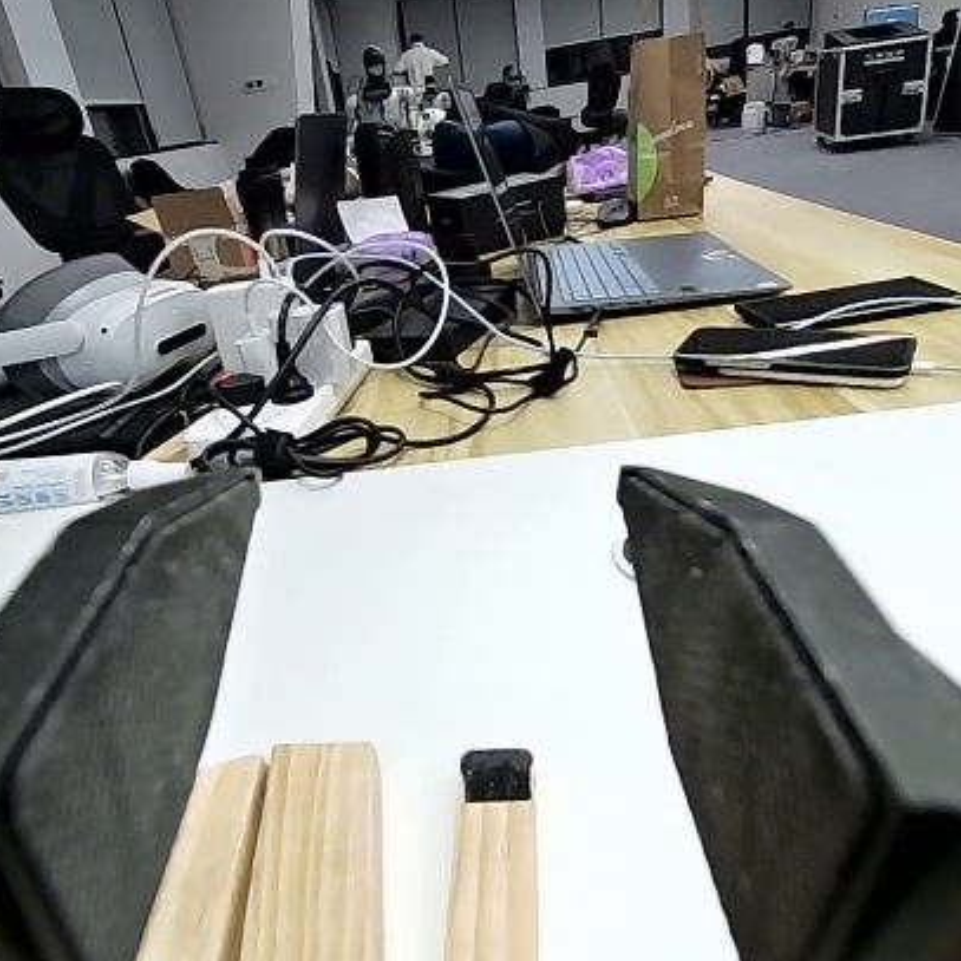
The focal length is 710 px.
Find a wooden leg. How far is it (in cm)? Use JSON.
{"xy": [319, 865], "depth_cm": 20.6}
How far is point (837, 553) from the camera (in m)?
0.068
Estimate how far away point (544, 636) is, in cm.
30.8
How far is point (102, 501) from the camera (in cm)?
48.3
